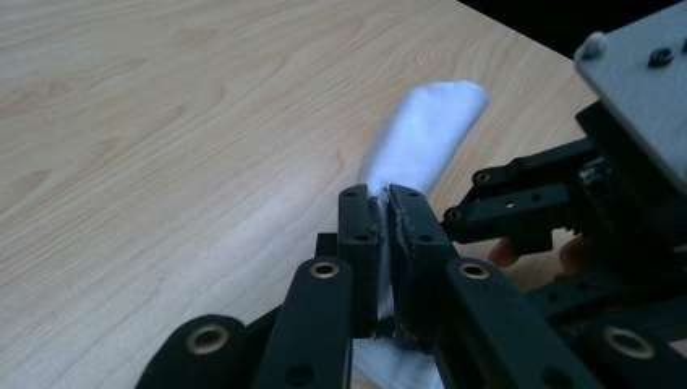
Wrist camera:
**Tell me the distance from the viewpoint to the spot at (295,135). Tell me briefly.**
23.8 cm.

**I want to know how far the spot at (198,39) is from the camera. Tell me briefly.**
I'd say 28.2 cm.

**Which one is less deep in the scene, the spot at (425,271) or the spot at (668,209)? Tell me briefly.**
That would be the spot at (425,271).

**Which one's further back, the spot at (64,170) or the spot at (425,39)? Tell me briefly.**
The spot at (425,39) lies farther out.

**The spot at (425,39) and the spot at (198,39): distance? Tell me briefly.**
My estimate is 21.9 cm.

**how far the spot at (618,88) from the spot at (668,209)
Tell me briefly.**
Straight line: 4.0 cm.

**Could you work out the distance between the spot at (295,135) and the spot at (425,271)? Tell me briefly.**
The distance is about 17.7 cm.

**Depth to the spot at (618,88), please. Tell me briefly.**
Roughly 10.6 cm.

